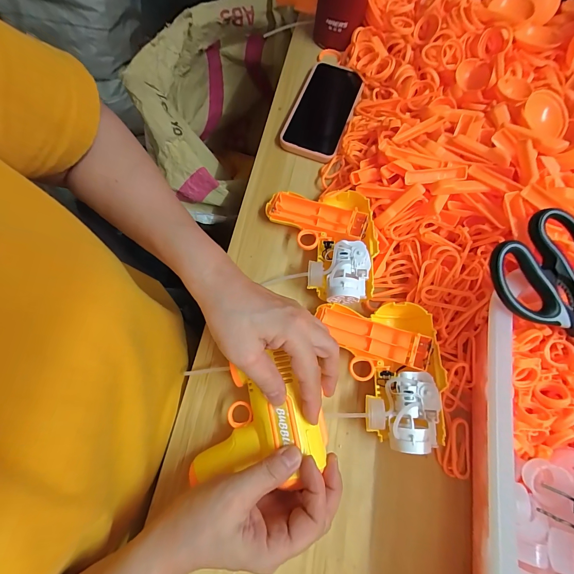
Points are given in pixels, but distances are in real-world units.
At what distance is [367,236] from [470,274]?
4.39 inches

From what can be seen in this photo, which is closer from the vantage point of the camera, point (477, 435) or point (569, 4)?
point (477, 435)

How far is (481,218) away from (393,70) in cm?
25.9

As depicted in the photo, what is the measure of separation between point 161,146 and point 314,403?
0.39 m

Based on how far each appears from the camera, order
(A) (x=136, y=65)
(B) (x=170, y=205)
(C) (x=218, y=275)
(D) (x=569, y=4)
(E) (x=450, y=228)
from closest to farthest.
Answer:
(C) (x=218, y=275)
(B) (x=170, y=205)
(E) (x=450, y=228)
(D) (x=569, y=4)
(A) (x=136, y=65)

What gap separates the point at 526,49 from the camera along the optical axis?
1.211 feet

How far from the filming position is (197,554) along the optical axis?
0.20m

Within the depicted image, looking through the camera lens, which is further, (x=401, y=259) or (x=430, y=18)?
(x=430, y=18)

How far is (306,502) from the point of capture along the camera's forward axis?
0.22 meters

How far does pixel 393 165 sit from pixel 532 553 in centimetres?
35.1

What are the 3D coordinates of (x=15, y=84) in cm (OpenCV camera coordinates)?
(-17.0, -12.7, 19.0)

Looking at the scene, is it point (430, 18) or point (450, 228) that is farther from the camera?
point (430, 18)

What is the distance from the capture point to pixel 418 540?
278mm

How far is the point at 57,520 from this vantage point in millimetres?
170

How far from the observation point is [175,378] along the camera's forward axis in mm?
305

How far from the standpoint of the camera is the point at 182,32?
52.0 cm

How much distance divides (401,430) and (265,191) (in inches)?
11.95

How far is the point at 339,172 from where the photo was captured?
1.287ft

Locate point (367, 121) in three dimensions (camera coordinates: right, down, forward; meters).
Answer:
(0.103, -0.213, 0.391)

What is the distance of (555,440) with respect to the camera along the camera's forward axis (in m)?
0.25

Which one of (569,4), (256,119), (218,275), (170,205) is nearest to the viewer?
(218,275)

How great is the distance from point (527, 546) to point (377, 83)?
525 millimetres

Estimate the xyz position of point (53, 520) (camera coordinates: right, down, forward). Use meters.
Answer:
(-0.129, 0.129, 0.168)
